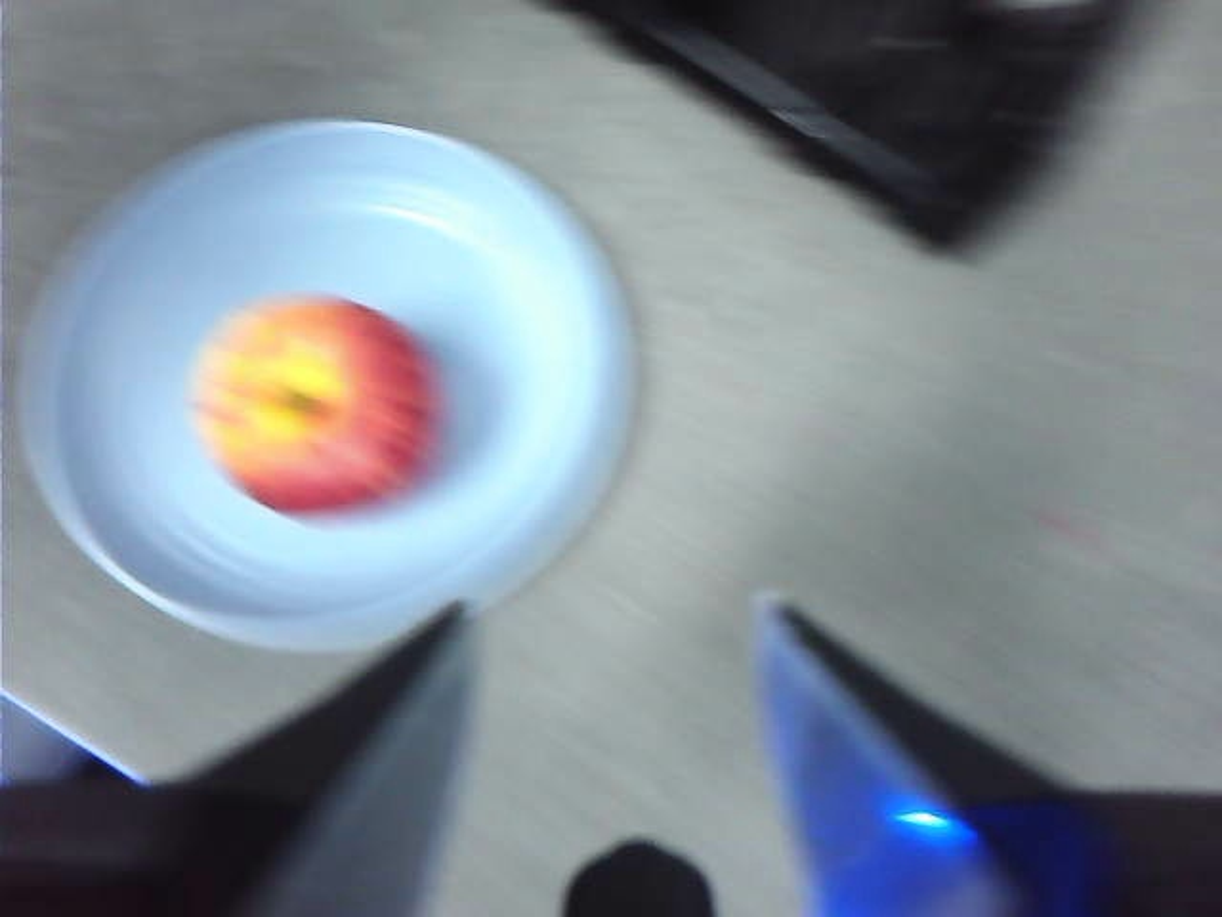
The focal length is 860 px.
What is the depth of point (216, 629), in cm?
30.2
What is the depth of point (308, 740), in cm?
8.7
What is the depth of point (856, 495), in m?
0.34
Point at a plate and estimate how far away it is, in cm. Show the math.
Position in the image: (405, 220)
Edge pixels: (21, 384), (631, 384)
Span in the image = 631 − 21 = 610 px
Real span ≈ 22.6 cm
Distance = focal length × real span ÷ span in the image = 860 × 22.6 ÷ 610 = 31.9 cm
